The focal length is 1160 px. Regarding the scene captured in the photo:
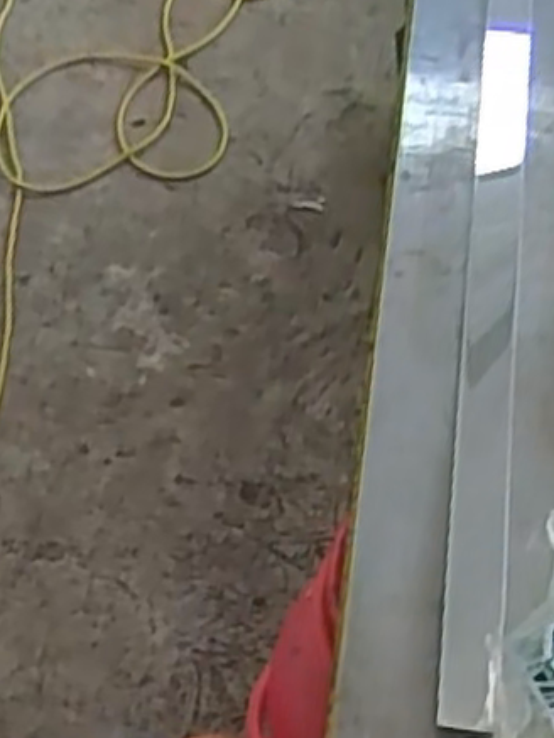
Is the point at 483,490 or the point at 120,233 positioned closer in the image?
the point at 483,490

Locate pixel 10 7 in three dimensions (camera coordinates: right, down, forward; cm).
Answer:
(-40.6, -54.5, 190.0)

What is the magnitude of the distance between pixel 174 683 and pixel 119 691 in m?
0.062

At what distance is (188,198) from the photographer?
1662mm

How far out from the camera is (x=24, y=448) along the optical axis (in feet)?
4.729

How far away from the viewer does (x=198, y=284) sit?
1578 millimetres

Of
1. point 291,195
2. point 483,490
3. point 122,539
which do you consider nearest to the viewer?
point 483,490

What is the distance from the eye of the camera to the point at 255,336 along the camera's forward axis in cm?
154.7

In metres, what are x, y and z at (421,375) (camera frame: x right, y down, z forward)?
(0.068, 0.004, 0.555)

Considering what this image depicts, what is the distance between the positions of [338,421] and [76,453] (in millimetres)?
323

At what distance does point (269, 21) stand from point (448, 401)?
149.3cm

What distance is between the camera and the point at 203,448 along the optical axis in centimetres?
144.7

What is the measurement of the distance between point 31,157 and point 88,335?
0.999 feet

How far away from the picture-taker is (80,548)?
1360 mm

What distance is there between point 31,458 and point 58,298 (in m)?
0.245

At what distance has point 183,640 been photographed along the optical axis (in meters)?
1.296

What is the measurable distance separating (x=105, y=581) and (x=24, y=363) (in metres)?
0.332

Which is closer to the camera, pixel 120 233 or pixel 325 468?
pixel 325 468

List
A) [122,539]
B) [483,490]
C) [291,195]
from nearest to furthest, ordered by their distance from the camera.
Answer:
[483,490] < [122,539] < [291,195]

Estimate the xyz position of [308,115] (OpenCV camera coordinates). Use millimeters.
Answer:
(46, -362, 1762)

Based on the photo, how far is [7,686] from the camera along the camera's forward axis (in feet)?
4.154

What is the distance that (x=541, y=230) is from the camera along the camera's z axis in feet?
2.011
